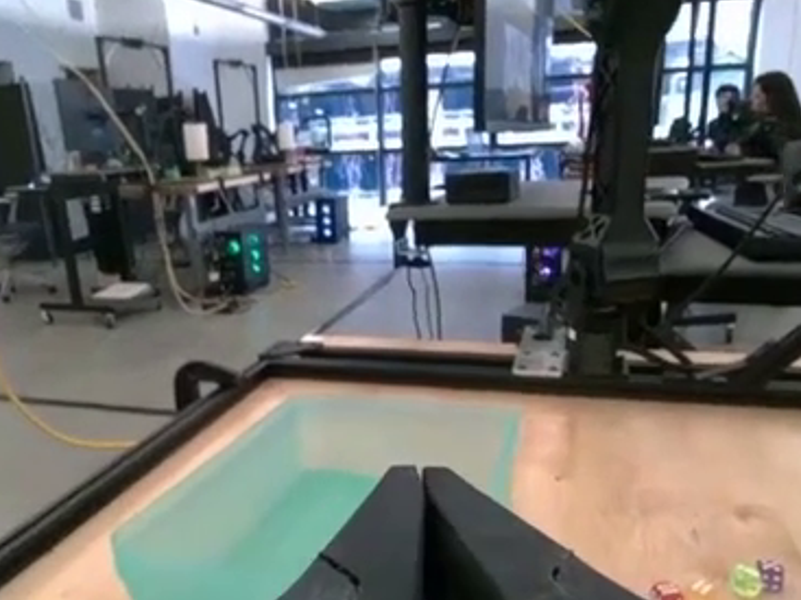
By how much, and which way, is the purple die off to the side of the gripper in mm?
Answer:
Right 237 mm
I want to know how far the purple die is from the camera. Give it in mm.
Answer:
415 mm
